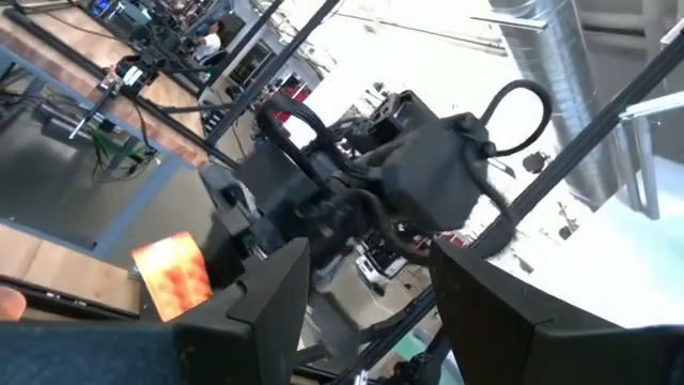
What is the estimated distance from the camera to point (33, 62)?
1078 mm

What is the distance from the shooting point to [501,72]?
360.8 cm

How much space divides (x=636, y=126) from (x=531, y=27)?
101.1 centimetres

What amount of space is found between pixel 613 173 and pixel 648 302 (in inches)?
48.06

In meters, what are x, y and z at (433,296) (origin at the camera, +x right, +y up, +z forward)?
(0.178, -0.202, 0.690)

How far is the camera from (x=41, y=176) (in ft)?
6.013

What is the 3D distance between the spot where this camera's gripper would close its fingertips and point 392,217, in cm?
13.6

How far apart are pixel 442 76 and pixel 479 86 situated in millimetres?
467

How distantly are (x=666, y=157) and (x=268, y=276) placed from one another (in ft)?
14.344

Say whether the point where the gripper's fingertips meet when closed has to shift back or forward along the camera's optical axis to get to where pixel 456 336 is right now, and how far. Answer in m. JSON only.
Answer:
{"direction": "back", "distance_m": 0.022}

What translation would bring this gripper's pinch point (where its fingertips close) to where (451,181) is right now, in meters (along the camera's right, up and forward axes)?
(0.058, 0.028, 0.109)

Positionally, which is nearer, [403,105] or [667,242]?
[403,105]

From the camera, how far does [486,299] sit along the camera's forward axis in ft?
0.241

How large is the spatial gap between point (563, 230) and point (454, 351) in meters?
4.383

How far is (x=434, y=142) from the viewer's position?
0.706ft

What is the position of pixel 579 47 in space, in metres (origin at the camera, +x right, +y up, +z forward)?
(1.822, 1.146, 2.651)

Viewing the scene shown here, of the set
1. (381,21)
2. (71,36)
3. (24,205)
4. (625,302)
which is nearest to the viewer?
(71,36)

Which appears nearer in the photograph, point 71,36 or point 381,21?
point 71,36

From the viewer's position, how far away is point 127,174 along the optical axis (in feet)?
7.995

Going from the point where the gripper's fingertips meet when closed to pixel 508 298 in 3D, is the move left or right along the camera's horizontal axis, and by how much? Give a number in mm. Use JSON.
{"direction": "right", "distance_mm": 22}

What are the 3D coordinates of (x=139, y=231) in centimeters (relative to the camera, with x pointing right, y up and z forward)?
(-125.1, -21.8, 210.0)

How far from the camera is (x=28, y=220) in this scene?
1.561m

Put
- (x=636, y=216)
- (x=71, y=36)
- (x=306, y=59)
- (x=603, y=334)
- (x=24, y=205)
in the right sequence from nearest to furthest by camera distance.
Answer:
(x=603, y=334), (x=71, y=36), (x=24, y=205), (x=636, y=216), (x=306, y=59)

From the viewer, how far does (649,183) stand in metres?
2.846

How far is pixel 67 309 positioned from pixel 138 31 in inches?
52.80

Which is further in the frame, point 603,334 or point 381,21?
point 381,21

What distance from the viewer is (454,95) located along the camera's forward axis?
4.096 metres
